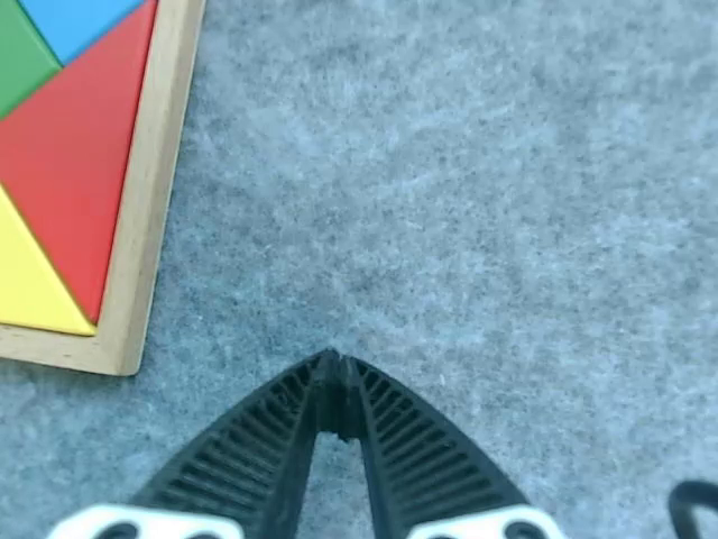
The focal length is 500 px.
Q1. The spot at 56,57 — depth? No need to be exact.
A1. About 6 in

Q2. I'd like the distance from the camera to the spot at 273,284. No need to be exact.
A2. About 6 in

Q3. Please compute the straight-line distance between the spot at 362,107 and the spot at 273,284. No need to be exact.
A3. About 2 in

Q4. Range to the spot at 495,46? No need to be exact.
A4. About 6 in

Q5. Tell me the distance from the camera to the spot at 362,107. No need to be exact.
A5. About 6 in

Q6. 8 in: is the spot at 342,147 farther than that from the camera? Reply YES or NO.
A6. NO

